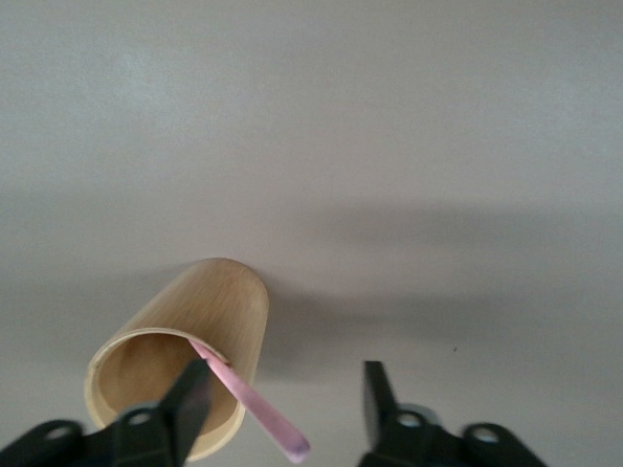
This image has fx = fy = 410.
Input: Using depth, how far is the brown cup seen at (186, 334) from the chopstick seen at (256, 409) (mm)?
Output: 62mm
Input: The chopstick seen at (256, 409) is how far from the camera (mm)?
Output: 158mm
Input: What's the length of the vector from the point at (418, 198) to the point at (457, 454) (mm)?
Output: 225mm
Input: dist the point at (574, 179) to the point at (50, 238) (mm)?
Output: 408mm
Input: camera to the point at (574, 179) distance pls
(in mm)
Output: 307mm
